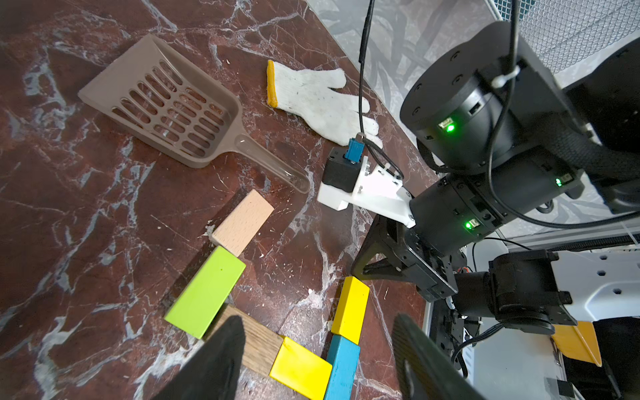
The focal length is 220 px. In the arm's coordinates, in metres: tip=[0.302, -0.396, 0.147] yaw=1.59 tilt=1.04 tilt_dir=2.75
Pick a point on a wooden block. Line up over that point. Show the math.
Wooden block: at (238, 228)
Going straight down, the gripper lands at: (232, 319)
Gap right in the image ≈ -0.010 m (measured parallel to the ground, though from here the point appears right of the landing spot)
Gap up in the image ≈ 0.070 m
Image right, in the arm's axes = (cos(yaw), sin(yaw)) = (cos(1.59), sin(1.59)) = (-0.019, 1.000)
Image up, in the arm's axes = (-sin(yaw), cos(yaw)) = (-1.000, -0.019)
Move = gap right · image right + gap up · image up = -0.010 · (-0.019, 1.000) + 0.070 · (-1.000, -0.019) = (-0.070, -0.011) m
New position = tip + move = (0.302, -0.396) + (-0.070, -0.011) = (0.232, -0.407) m
Distance to move = √((-0.070)² + (-0.011)²) = 0.071 m
Lined up before moving (within 0.02 m)? 0.071 ≥ 0.02, so no
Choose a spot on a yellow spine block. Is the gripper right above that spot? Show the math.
Yellow spine block: at (298, 370)
Going straight down, the gripper lands at: (232, 319)
Gap right in the image ≈ 0.061 m
Gap up in the image ≈ -0.039 m
Image right, in the arm's axes = (cos(yaw), sin(yaw)) = (cos(1.59), sin(1.59)) = (-0.019, 1.000)
Image up, in the arm's axes = (-sin(yaw), cos(yaw)) = (-1.000, -0.019)
Move = gap right · image right + gap up · image up = 0.061 · (-0.019, 1.000) + (-0.039) · (-1.000, -0.019) = (0.038, 0.062) m
New position = tip + move = (0.302, -0.396) + (0.038, 0.062) = (0.340, -0.334) m
Distance to move = √(0.038² + 0.062²) = 0.073 m
Lined up (within 0.02 m)? 0.073 ≥ 0.02, so no
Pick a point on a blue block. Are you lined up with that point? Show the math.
Blue block: at (343, 354)
Going straight down, the gripper lands at: (232, 319)
Gap right in the image ≈ 0.114 m
Gap up in the image ≈ -0.033 m
Image right, in the arm's axes = (cos(yaw), sin(yaw)) = (cos(1.59), sin(1.59)) = (-0.019, 1.000)
Image up, in the arm's axes = (-sin(yaw), cos(yaw)) = (-1.000, -0.019)
Move = gap right · image right + gap up · image up = 0.114 · (-0.019, 1.000) + (-0.033) · (-1.000, -0.019) = (0.031, 0.115) m
New position = tip + move = (0.302, -0.396) + (0.031, 0.115) = (0.333, -0.281) m
Distance to move = √(0.031² + 0.115²) = 0.119 m
Lined up (within 0.02 m)? 0.119 ≥ 0.02, so no
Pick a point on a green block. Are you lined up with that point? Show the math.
Green block: at (192, 313)
Going straight down, the gripper lands at: (232, 319)
Gap right in the image ≈ -0.034 m
Gap up in the image ≈ 0.005 m
Image right, in the arm's axes = (cos(yaw), sin(yaw)) = (cos(1.59), sin(1.59)) = (-0.019, 1.000)
Image up, in the arm's axes = (-sin(yaw), cos(yaw)) = (-1.000, -0.019)
Move = gap right · image right + gap up · image up = -0.034 · (-0.019, 1.000) + 0.005 · (-1.000, -0.019) = (-0.004, -0.034) m
New position = tip + move = (0.302, -0.396) + (-0.004, -0.034) = (0.298, -0.430) m
Distance to move = √((-0.004)² + (-0.034)²) = 0.034 m
Lined up (within 0.02 m)? 0.034 ≥ 0.02, so no
